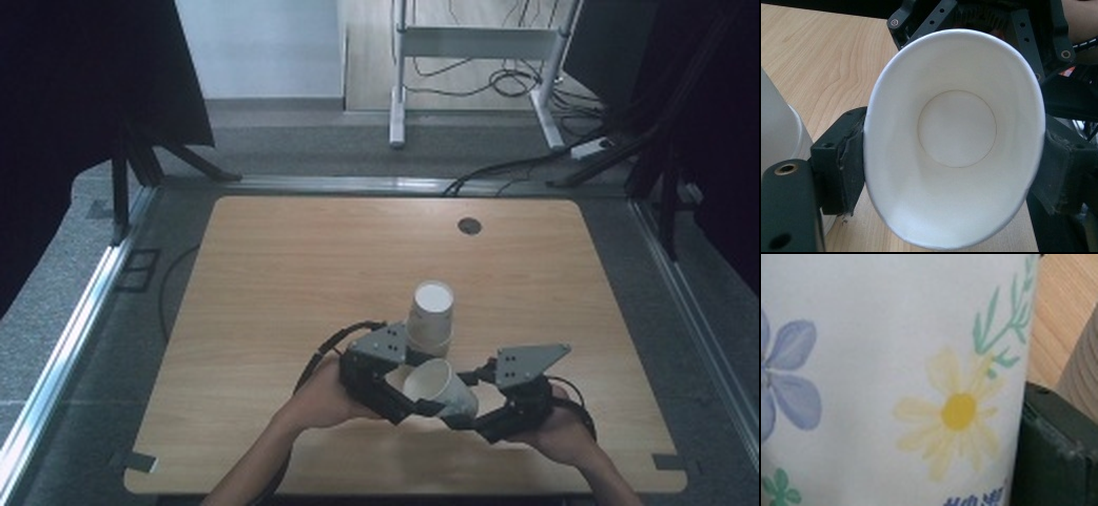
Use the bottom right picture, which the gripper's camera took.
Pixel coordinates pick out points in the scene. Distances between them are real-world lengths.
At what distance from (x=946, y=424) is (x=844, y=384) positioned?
1.7 centimetres

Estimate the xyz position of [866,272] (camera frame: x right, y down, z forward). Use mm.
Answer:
(-9, -16, 66)

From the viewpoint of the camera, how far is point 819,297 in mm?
67

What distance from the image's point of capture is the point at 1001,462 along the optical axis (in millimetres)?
83

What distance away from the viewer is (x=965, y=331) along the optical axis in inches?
2.84

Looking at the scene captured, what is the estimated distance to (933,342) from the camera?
7.0 cm

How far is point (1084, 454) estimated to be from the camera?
0.254 feet

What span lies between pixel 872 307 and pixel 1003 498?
4.3 cm

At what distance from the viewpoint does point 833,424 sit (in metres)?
0.070

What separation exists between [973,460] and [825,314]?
34mm

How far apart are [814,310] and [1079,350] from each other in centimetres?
12.5

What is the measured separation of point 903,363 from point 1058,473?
33mm

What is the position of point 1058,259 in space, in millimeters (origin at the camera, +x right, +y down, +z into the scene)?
(82, -80, 330)

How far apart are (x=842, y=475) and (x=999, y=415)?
0.028 m

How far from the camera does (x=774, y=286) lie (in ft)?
0.225

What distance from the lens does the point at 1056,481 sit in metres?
0.082

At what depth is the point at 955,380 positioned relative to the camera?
0.239ft

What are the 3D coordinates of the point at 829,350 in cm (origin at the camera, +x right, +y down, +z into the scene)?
(-1.5, -0.5, 6.8)
